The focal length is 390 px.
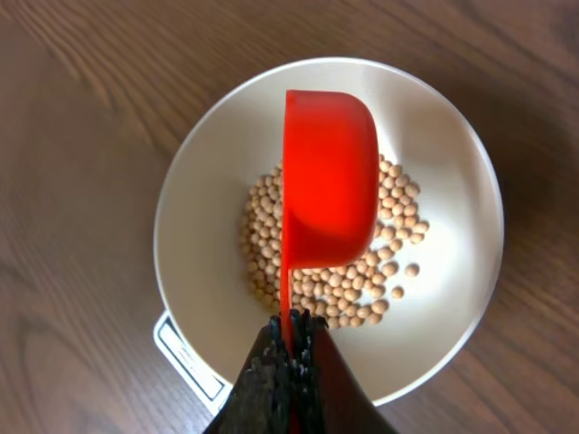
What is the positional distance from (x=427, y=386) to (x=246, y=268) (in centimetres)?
13.5

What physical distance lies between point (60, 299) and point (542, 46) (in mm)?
435

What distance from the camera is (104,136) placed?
0.375m

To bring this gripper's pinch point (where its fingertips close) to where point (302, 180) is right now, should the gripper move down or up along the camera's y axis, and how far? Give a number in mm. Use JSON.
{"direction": "up", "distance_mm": 43}

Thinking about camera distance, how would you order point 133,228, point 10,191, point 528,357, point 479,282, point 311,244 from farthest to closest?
point 10,191, point 133,228, point 528,357, point 479,282, point 311,244

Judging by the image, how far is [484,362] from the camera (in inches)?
9.33

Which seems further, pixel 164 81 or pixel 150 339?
pixel 164 81

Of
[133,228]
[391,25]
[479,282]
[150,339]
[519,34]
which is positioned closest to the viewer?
[479,282]

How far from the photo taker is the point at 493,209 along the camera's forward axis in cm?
15.5

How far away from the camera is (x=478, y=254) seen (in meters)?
0.166

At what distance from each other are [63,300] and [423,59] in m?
0.369

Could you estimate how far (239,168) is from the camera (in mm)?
243

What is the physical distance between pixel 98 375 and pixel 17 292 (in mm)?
131

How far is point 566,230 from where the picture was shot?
23.6 cm

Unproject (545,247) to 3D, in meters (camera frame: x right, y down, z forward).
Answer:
(0.155, 0.019, 0.238)

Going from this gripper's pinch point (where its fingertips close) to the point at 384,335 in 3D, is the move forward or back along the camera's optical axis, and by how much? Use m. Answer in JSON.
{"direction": "forward", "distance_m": 0.117}

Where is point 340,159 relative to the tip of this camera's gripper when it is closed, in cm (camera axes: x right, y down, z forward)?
(1.4, -4.8, 0.1)

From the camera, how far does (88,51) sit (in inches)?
16.01

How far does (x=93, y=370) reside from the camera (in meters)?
0.331

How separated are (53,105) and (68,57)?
5.6 cm

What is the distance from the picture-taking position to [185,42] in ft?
1.188

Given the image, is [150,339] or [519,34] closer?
[519,34]

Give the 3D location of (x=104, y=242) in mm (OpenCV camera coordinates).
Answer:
(-168, 23, 352)

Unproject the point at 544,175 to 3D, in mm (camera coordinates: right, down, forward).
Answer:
(159, -26, 245)

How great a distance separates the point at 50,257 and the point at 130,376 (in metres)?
0.147

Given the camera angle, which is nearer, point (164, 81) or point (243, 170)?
point (243, 170)

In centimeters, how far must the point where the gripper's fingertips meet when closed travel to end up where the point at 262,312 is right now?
14.3
